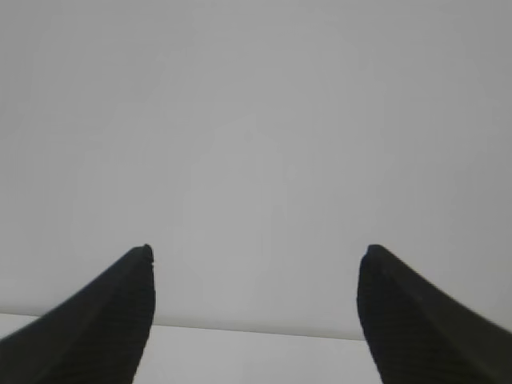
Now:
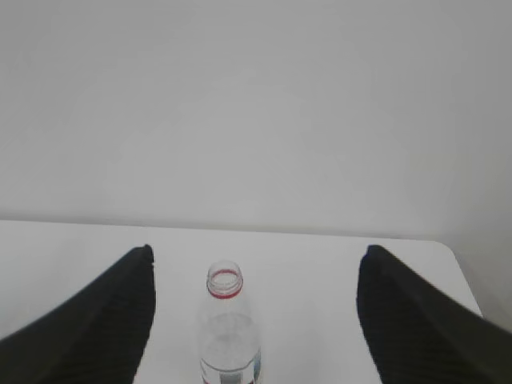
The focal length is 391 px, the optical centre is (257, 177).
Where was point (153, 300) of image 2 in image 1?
on the gripper
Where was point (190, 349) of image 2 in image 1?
out of view
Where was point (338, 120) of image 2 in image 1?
[362, 205]
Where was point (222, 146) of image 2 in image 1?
[225, 232]
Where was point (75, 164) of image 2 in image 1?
[54, 251]
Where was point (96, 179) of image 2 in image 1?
[77, 269]
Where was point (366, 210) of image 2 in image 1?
hidden
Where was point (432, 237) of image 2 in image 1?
hidden
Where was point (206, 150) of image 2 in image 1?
[206, 236]
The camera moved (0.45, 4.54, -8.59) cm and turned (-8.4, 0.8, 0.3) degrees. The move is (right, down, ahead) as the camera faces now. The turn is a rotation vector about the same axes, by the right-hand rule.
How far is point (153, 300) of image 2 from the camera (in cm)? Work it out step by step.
Match in image 1: it moves with the camera, so can't triangulate
Estimated depth ≈ 11.4 cm
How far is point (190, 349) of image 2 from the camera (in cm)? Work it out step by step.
Match in image 1: out of view, so can't triangulate
Estimated depth ≈ 51.5 cm
